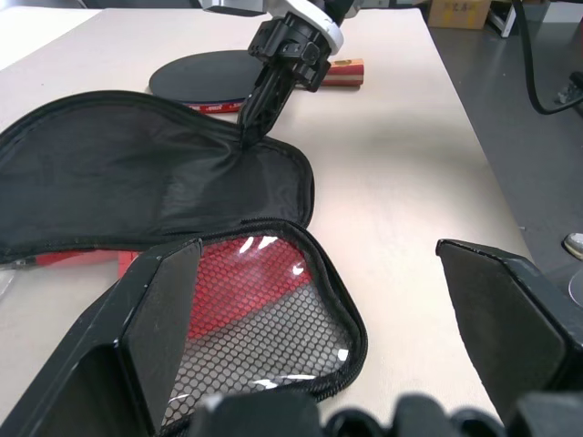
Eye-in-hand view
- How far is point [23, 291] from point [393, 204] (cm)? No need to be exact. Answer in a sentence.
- The Euclidean distance from point [23, 291] to point [393, 204] measures 26 cm.
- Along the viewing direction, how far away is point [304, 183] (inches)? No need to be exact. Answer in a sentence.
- Seen from the camera, point [304, 183] lies at a depth of 12 in.
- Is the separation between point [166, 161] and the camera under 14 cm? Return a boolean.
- false
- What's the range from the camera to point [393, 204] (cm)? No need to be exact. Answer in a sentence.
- The estimated depth of point [393, 204] from the camera is 28 cm.
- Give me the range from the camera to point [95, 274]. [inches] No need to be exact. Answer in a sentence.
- From the lens, point [95, 274] is about 9 in away.
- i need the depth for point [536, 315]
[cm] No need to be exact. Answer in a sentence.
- Along the camera's viewing axis, point [536, 315] is 6 cm out.
